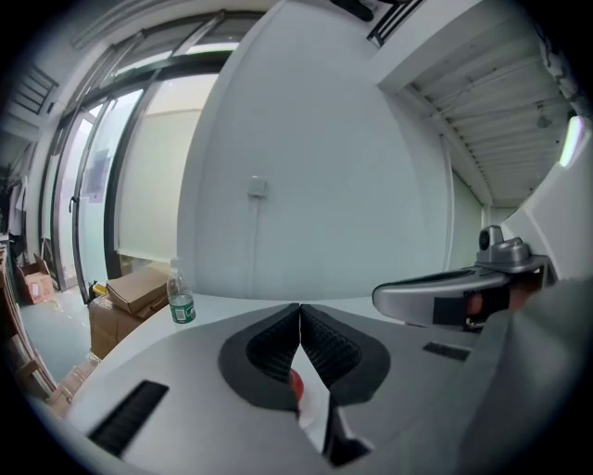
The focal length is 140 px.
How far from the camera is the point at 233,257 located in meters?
0.617

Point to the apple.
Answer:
(296,380)

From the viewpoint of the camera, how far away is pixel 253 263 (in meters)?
0.641

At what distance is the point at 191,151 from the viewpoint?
1.670 ft

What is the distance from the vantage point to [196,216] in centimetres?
56.0

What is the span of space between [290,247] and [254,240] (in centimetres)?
17.6

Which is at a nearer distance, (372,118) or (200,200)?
(200,200)

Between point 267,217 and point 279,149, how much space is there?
0.348m

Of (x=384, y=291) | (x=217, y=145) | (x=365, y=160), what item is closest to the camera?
(x=384, y=291)

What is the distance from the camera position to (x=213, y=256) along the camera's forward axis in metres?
0.594

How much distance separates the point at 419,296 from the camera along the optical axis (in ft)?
0.258

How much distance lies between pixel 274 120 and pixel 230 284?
871 mm

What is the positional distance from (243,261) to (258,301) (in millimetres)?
198

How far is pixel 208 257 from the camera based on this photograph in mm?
589

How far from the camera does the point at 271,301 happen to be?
1.857 feet

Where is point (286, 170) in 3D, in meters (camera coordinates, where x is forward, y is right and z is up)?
(0.650, -0.055, 0.325)

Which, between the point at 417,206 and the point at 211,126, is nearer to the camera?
the point at 211,126

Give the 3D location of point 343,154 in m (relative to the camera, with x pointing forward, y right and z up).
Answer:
(0.717, 0.260, 0.470)
